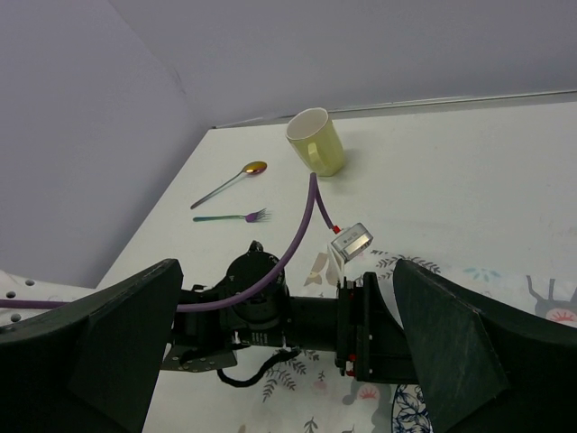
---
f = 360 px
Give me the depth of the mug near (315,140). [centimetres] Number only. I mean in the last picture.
59.5
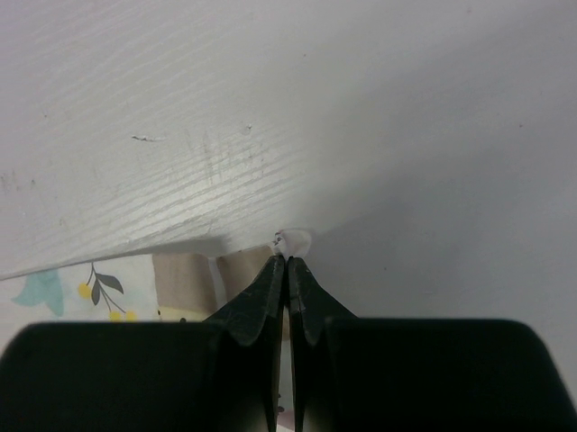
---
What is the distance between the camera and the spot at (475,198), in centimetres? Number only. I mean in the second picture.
14.0
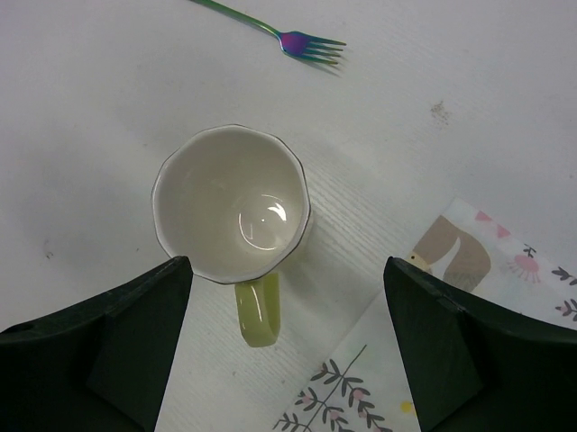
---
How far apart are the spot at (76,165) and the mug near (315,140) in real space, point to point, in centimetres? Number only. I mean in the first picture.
56.4
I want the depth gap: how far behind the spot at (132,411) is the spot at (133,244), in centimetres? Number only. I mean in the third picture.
20.7
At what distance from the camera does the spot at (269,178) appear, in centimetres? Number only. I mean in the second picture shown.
14.6
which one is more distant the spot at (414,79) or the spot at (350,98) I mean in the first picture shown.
spot at (350,98)
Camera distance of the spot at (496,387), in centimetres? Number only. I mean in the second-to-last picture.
2.9
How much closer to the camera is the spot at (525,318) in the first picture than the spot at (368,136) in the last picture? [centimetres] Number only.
20.6
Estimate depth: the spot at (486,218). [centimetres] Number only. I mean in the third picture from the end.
47.8
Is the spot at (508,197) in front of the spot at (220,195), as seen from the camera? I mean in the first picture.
Yes
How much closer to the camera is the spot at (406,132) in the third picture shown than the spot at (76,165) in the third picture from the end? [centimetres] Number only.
51.5
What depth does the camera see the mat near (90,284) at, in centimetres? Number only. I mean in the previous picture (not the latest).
15.9
